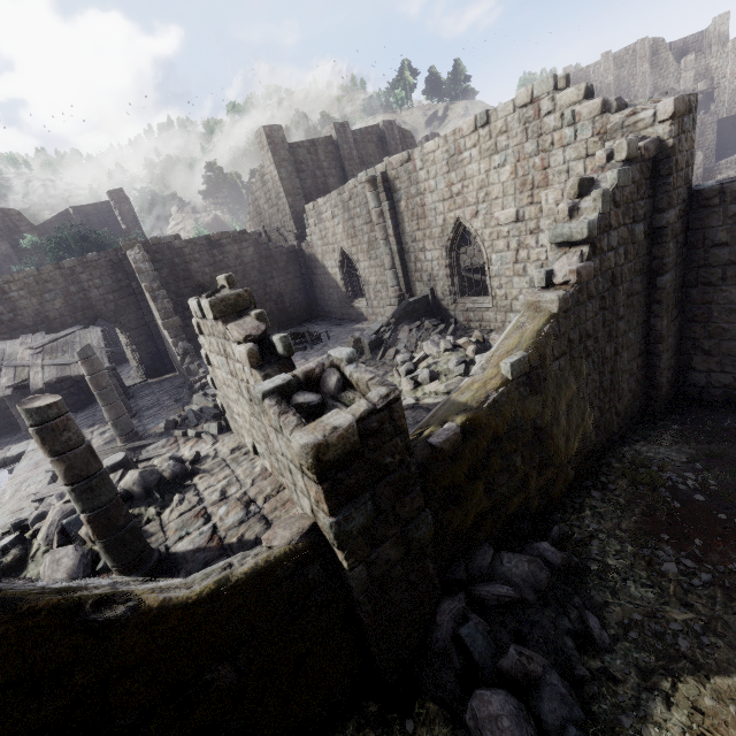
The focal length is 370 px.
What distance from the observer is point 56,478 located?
1067 centimetres

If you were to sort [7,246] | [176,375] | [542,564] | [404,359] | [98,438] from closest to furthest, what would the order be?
[542,564] → [404,359] → [98,438] → [176,375] → [7,246]

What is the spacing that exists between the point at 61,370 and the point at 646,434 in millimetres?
19105

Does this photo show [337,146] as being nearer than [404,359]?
No

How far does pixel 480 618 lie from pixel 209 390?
10.6 m

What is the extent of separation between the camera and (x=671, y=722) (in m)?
4.47

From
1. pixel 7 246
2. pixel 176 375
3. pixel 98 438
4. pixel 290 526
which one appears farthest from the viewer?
pixel 7 246

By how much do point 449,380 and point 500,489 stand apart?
3965mm

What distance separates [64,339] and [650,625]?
803 inches

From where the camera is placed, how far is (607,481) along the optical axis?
8266mm

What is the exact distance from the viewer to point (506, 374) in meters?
6.61

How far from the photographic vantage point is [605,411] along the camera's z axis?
347 inches

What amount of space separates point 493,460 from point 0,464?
16.7 meters

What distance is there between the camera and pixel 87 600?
11.9 ft

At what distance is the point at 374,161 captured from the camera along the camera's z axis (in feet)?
88.1

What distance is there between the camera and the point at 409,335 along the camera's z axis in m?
14.1

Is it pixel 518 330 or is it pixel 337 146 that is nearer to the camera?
pixel 518 330

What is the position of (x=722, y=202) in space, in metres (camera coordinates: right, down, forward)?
(8.22, -3.83, 8.53)

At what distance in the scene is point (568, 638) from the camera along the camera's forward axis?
5.41 metres

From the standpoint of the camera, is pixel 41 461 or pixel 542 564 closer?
pixel 542 564

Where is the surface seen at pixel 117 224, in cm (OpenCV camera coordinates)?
(-2912, -1667, 4284)

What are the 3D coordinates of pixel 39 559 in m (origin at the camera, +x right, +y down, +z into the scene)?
(-6.35, 3.70, 7.12)

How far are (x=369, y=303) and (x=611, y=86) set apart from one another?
6297 cm
